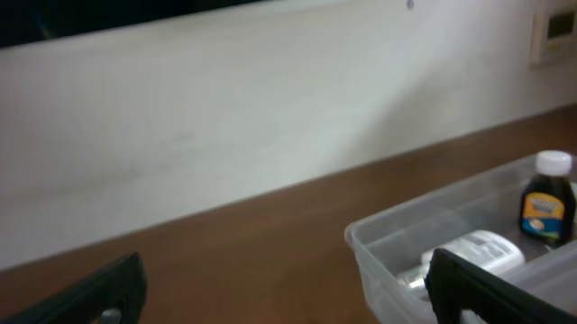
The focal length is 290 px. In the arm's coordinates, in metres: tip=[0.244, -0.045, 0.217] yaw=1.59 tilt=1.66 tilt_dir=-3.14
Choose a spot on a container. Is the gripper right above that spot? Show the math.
Container: pixel (473, 205)
Where the gripper would land: below the picture
Error right in the picture ≈ 0.218 m
Error up in the picture ≈ 0.265 m
Picture right, in the arm's axes = (cos(yaw), sin(yaw)) = (cos(1.59), sin(1.59)) = (-0.019, 1.000)
Picture up, in the arm's axes = (-sin(yaw), cos(yaw)) = (-1.000, -0.019)
Move = error right · picture right + error up · picture up = 0.218 · (-0.019, 1.000) + 0.265 · (-1.000, -0.019) = (-0.269, 0.213) m
Target = tip + move = (0.244, -0.045) + (-0.269, 0.213) = (-0.025, 0.168) m
Distance to move = √((-0.269)² + 0.213²) = 0.343 m
Lined up (within 0.02 m)? 0.343 ≥ 0.02, so no
